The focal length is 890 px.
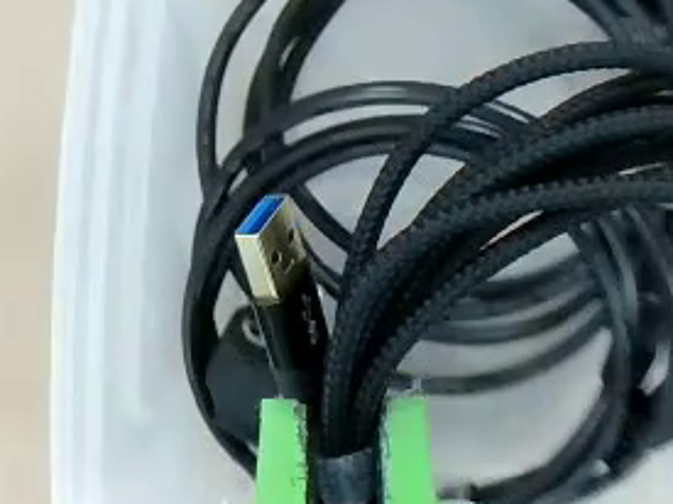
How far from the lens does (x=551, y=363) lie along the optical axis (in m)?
0.29

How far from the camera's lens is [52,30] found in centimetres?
31.2

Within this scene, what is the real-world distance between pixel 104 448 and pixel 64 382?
0.02 metres

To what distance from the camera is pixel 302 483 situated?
0.12m

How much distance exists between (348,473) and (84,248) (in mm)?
84

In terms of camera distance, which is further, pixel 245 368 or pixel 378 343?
pixel 245 368

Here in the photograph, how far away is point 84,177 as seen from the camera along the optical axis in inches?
7.52

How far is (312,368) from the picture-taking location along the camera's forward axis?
0.481 feet

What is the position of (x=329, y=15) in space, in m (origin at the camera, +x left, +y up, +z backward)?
(0.002, 0.076, -0.279)

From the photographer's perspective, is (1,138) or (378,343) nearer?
(378,343)

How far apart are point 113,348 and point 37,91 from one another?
0.15m

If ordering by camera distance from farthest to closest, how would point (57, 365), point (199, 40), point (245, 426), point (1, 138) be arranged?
point (1, 138) → point (199, 40) → point (245, 426) → point (57, 365)

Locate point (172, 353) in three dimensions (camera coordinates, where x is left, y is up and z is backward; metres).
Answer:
(0.052, -0.032, -0.278)

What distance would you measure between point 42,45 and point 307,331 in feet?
0.71

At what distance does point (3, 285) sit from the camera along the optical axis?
0.32 meters

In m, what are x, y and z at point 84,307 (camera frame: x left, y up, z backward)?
(0.056, -0.012, -0.192)

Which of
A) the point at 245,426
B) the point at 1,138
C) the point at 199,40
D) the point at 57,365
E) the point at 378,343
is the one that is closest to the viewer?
the point at 378,343

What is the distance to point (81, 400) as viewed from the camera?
0.633ft

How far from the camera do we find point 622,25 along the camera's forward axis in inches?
10.25

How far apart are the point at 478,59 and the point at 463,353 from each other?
103 mm

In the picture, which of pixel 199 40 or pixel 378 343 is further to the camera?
pixel 199 40

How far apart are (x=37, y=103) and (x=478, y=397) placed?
193 millimetres

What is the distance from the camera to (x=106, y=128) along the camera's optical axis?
194 mm
